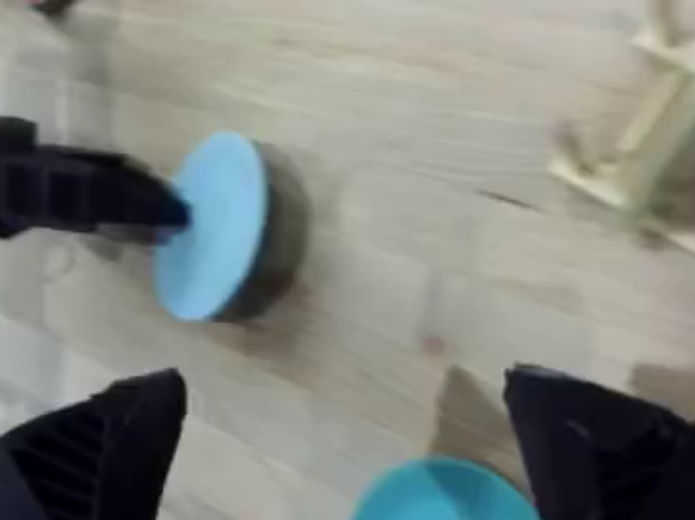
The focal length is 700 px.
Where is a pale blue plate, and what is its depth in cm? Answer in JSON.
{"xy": [206, 258], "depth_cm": 41.7}
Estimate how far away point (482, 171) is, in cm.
36.9
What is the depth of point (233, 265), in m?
0.396
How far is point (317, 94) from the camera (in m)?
0.418
